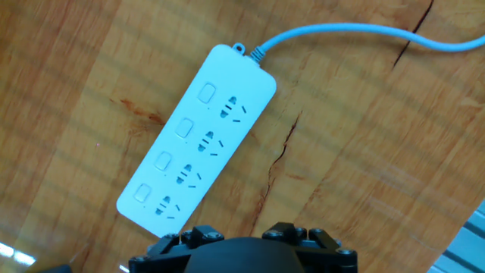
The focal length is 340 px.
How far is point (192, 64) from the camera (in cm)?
36.5
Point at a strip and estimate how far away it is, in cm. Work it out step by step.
Location: (198, 140)
Edges: (144, 228), (251, 58)
Apparent span = sqrt((251 - 144)^2 + (228 - 58)^2) = 201 px
Real span ≈ 21.1 cm
Depth = focal length * real span / apparent span = 340 * 21.1 / 201 = 35.7 cm
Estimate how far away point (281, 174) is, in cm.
38.7
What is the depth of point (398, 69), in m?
0.361
